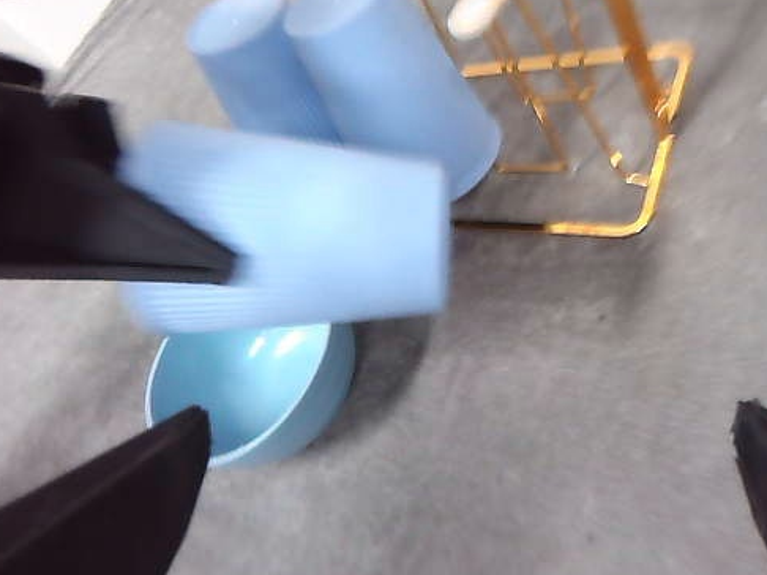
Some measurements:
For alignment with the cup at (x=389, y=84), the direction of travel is left.
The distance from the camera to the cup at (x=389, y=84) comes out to 0.336 m.
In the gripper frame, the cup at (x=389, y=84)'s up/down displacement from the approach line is 0.026 m up.
